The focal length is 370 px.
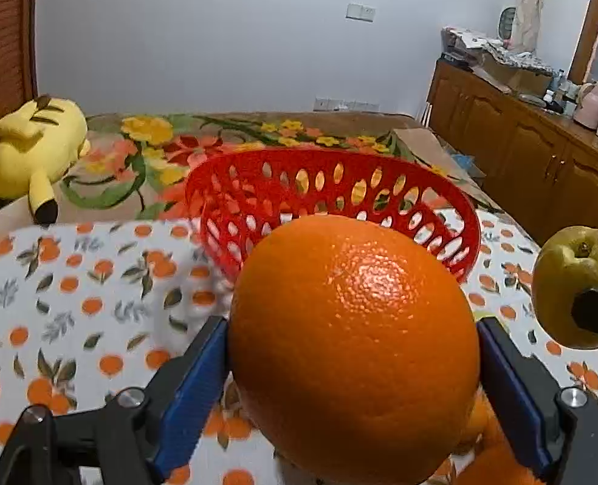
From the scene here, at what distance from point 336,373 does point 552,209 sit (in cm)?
168.3

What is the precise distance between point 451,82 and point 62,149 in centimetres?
205.3

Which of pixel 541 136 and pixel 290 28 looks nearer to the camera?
pixel 541 136

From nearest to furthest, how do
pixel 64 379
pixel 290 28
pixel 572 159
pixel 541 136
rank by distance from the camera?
pixel 64 379 → pixel 572 159 → pixel 541 136 → pixel 290 28

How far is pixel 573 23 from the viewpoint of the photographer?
1.37 m

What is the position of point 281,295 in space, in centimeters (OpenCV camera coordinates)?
(-0.5, 1.3, 9.3)

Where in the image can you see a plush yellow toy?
[34, 158]

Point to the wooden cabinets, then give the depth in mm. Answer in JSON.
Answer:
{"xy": [530, 158], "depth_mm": 1455}

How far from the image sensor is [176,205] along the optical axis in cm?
91.2

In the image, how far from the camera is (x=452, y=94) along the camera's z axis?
1.98 metres

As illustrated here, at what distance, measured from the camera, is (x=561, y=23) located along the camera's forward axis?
1.45m

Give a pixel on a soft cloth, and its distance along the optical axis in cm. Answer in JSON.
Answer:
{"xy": [74, 304], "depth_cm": 29.6}

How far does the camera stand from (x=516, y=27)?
161.5 cm

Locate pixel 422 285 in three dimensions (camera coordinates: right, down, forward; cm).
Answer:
(3.2, 1.1, 9.3)

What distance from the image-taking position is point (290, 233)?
0.356ft

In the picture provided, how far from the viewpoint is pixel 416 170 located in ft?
1.20

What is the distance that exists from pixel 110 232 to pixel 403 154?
3.766ft

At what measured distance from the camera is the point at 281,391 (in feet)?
0.28

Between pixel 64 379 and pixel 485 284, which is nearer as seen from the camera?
pixel 64 379

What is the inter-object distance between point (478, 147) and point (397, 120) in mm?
618
